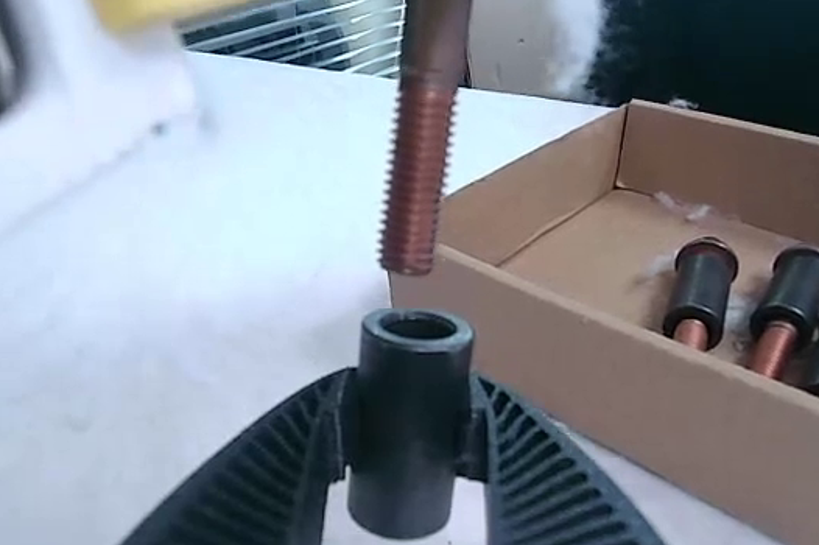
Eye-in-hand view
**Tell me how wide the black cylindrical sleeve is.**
For the black cylindrical sleeve, the width is 0.7 inches.

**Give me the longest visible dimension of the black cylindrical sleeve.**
The overall length of the black cylindrical sleeve works out to 1.7 inches.

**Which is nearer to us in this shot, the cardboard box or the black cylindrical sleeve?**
Of the cardboard box and the black cylindrical sleeve, the lower depth value goes to the black cylindrical sleeve.

